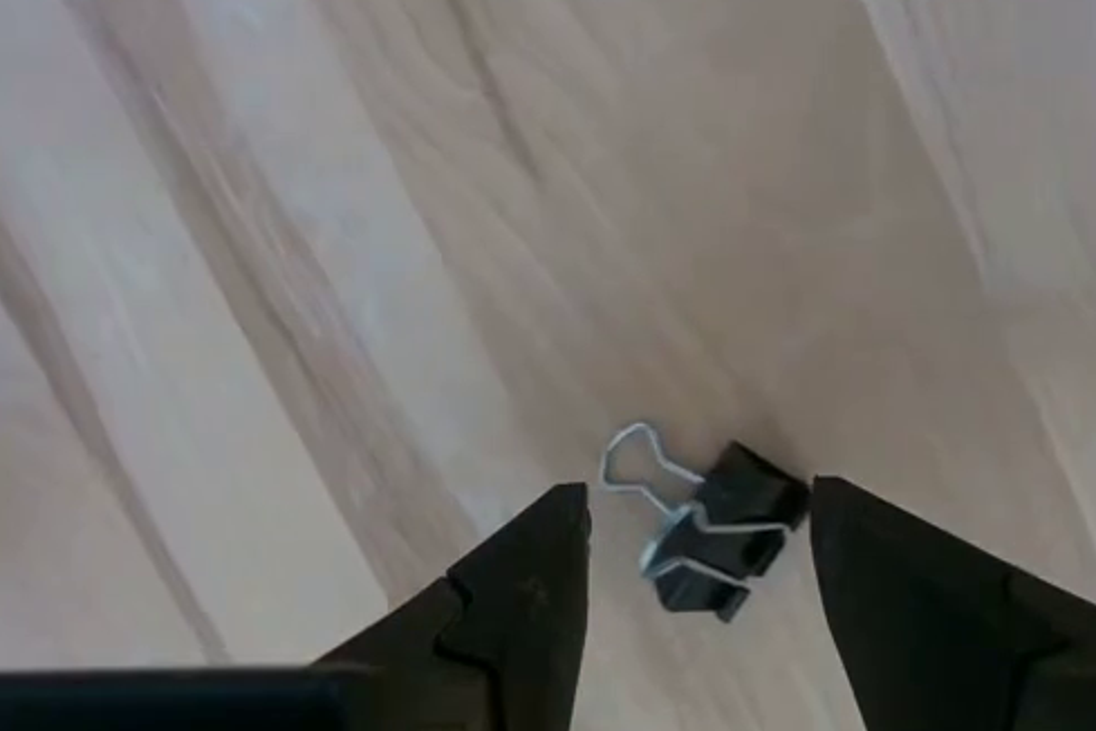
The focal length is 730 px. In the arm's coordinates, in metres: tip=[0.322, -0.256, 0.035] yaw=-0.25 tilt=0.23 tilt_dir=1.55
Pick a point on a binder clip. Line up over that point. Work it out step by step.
Binder clip: pixel (718, 541)
Going straight down, the gripper lands at: (688, 449)
Error right in the image ≈ 0.006 m
Error up in the image ≈ -0.016 m
Image right, in the arm's axes = (cos(yaw), sin(yaw)) = (cos(-0.25), sin(-0.25)) = (0.969, -0.247)
Image up, in the arm's axes = (-sin(yaw), cos(yaw)) = (0.247, 0.969)
Move = error right × image right + error up × image up = 0.006 × (0.969, -0.247) + (-0.016) × (0.247, 0.969) = (0.002, -0.017) m
New position = tip + move = (0.322, -0.256) + (0.002, -0.017) = (0.324, -0.273) m
Distance to move = √(0.002² + (-0.017)²) = 0.017 m
Lined up to begin with (within 0.02 m)? 0.017 < 0.02, so yes
